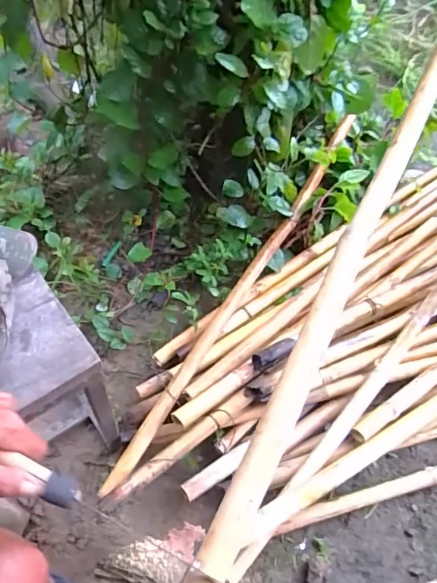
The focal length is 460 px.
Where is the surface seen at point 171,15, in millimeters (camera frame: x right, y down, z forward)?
(-82, -429, 801)

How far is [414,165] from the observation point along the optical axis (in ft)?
4.322

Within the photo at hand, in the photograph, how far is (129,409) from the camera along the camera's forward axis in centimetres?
85.8

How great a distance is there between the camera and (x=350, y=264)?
0.544 metres

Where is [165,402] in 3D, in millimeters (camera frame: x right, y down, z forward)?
(-99, 205, 804)

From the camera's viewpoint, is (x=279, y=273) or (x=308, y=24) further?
(x=279, y=273)

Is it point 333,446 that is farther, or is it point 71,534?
point 333,446

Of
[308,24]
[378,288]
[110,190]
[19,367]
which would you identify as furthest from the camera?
[110,190]

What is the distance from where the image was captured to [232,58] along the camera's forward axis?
782mm

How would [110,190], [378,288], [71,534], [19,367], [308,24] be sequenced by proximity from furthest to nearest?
[110,190], [378,288], [308,24], [71,534], [19,367]

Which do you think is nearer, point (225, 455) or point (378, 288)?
point (225, 455)

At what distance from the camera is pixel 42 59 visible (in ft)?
2.982

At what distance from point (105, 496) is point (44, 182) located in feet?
2.666

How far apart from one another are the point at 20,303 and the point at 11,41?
50.0cm

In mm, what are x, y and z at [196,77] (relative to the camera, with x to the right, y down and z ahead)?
(-45, -351, 839)

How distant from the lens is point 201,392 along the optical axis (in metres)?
0.821

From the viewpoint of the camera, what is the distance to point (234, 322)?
3.134 ft

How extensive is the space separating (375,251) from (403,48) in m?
0.742

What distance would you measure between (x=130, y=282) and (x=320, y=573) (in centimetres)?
70.2

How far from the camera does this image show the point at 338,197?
106.7 centimetres

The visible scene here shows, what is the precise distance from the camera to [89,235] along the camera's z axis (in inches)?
43.58

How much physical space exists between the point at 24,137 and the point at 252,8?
0.821 meters
